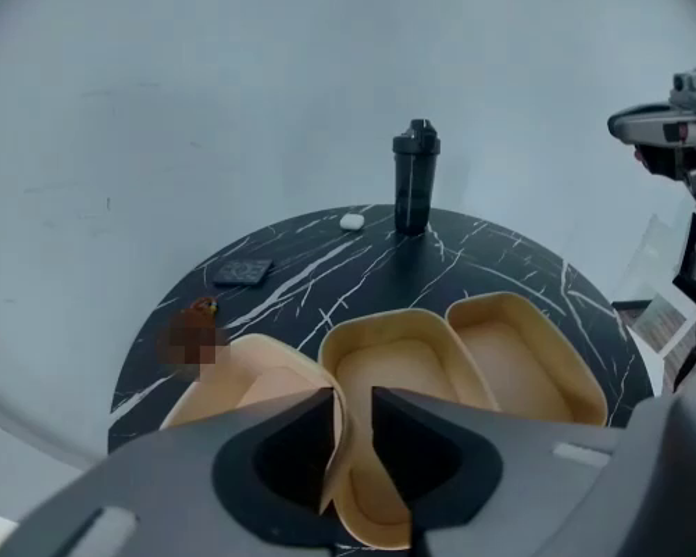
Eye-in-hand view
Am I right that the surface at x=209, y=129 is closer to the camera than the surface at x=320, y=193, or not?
Yes

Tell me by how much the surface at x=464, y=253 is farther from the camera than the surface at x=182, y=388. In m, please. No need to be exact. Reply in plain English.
My estimate is 0.17 m.

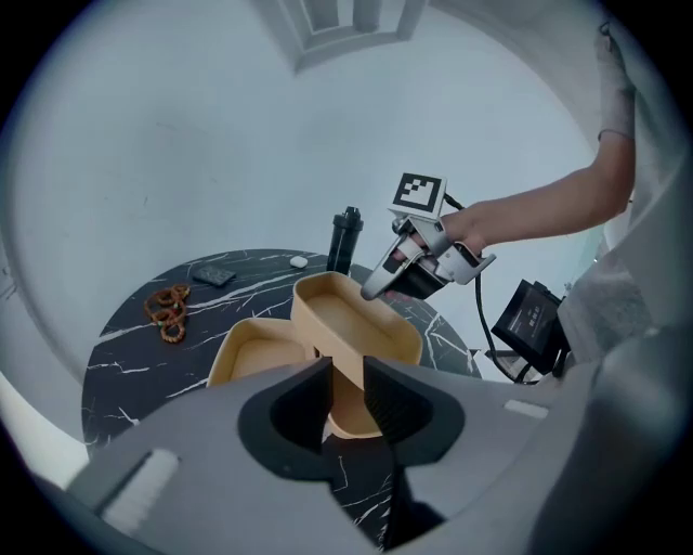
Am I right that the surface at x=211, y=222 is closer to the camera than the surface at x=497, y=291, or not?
Yes

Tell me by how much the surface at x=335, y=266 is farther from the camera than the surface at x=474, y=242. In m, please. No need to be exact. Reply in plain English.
My estimate is 0.32 m.

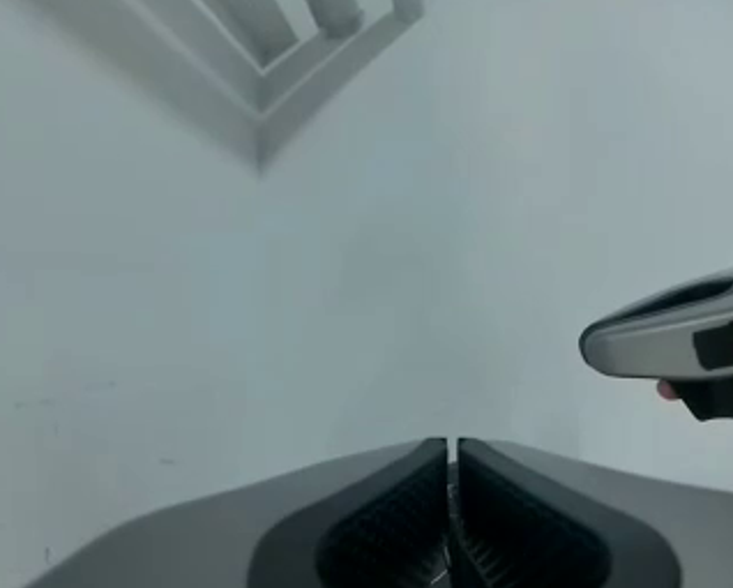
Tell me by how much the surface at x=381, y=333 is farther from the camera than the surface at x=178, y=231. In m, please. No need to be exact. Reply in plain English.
My estimate is 0.19 m.

